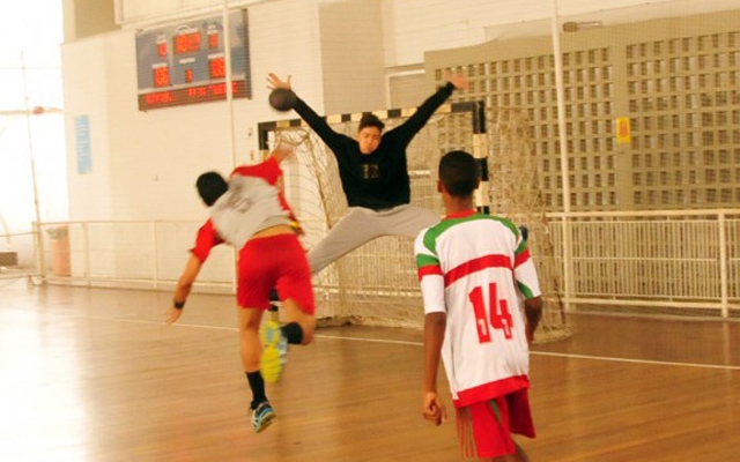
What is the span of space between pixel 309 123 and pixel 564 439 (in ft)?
11.5

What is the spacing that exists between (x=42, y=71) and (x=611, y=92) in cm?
1490

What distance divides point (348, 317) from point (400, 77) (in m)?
4.76

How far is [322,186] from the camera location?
44.9 feet

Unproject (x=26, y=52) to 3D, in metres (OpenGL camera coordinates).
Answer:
(-6.82, 3.54, -25.36)

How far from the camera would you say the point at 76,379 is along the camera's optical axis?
10484mm

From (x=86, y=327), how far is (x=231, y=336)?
2.39 metres

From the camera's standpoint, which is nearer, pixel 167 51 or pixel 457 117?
pixel 457 117

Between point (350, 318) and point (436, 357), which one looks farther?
point (350, 318)

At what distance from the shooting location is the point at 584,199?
562 inches

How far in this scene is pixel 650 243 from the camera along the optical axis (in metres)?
13.0

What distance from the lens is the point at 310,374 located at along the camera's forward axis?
1012cm

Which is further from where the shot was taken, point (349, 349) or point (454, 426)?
point (349, 349)

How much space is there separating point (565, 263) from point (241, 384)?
16.1 ft

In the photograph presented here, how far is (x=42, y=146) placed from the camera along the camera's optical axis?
26.1 metres

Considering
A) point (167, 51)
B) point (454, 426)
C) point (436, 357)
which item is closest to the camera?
point (436, 357)

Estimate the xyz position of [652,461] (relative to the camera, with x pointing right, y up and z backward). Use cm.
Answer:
(144, -117, -649)

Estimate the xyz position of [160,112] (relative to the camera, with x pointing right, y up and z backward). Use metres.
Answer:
(-3.28, 1.85, -19.95)

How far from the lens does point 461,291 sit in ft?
15.8

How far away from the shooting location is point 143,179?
20328mm

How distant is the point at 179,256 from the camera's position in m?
19.1

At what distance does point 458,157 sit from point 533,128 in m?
9.89

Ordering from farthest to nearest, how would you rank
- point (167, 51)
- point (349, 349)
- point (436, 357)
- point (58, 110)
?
point (58, 110) > point (167, 51) > point (349, 349) > point (436, 357)
